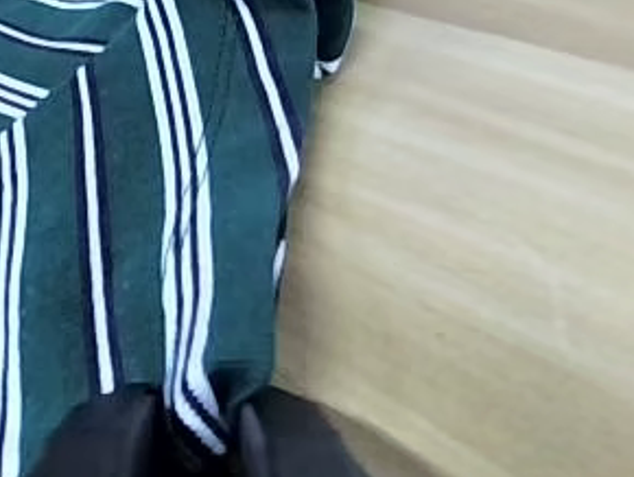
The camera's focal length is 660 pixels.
Q1. Does pixel (256, 377) appear deeper in the image than pixel (608, 114)? Return a boolean.
A1. false

Q2. Not the pixel distance, the real one: how far is pixel (377, 138) from pixel (141, 357)? [inches]
A2. Close to 2.8 inches.

Q3. depth check: pixel (377, 138) vs pixel (444, 432), which is farther
A3. Pixel (377, 138) is deeper.

Q4. How far does pixel (237, 75) lie from the point of view of this shot? [inches]
A4. Looks like 5.5 inches.

Q5. the depth at pixel (141, 357)? [inches]
A5. The camera is 4.0 inches from pixel (141, 357).

